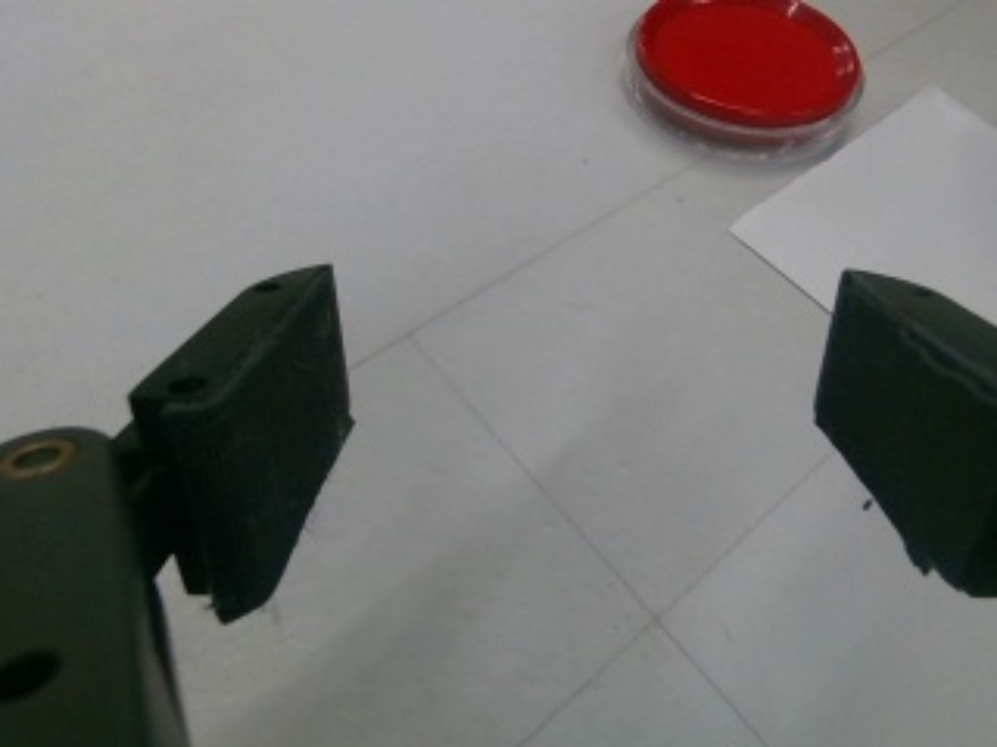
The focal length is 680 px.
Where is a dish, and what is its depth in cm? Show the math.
Location: (749, 63)
Edge pixels: (637, 73), (861, 73)
Size in the image = 861 - 637 = 224 px
Actual size ~ 7.6 cm
Distance = focal length * actual size / size in the image = 680 * 7.6 / 224 = 23.1 cm
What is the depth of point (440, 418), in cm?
16.6
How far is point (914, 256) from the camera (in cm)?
20.0
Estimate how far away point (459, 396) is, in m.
0.17
